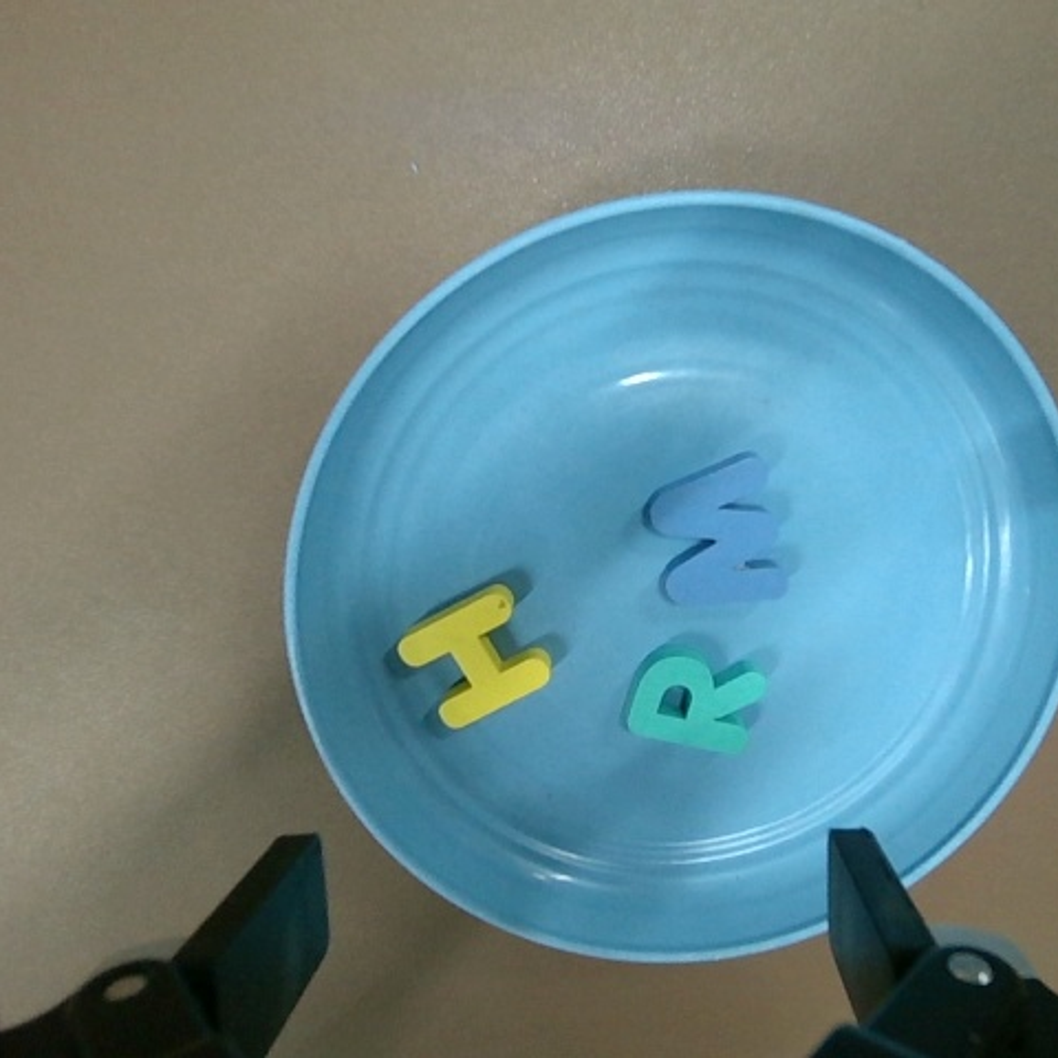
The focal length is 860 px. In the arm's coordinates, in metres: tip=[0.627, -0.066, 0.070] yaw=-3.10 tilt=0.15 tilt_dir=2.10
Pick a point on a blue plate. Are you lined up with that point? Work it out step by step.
Blue plate: at (638, 342)
Where the gripper would land: (574, 692)
Error right in the picture ≈ 0.018 m
Error up in the picture ≈ 0.092 m
Picture right, in the arm's axes = (cos(yaw), sin(yaw)) = (cos(-3.10), sin(-3.10)) = (-0.999, -0.042)
Picture up, in the arm's axes = (-sin(yaw), cos(yaw)) = (0.042, -0.999)
Move = error right × picture right + error up × picture up = 0.018 × (-0.999, -0.042) + 0.092 × (0.042, -0.999) = (-0.014, -0.093) m
Target = tip + move = (0.627, -0.066) + (-0.014, -0.093) = (0.613, -0.159) m
Distance to move = √((-0.014)² + (-0.093)²) = 0.094 m
Lined up (within 0.02 m)? 0.094 ≥ 0.02, so no
